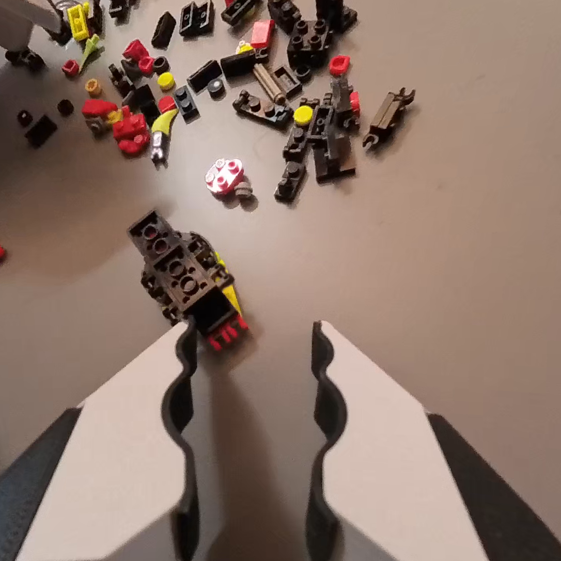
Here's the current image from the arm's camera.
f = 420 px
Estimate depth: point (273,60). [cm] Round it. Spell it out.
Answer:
Twenty-two centimetres
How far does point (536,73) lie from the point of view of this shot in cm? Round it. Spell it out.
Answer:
Eighteen centimetres
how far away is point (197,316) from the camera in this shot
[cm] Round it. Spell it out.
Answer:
Fifteen centimetres
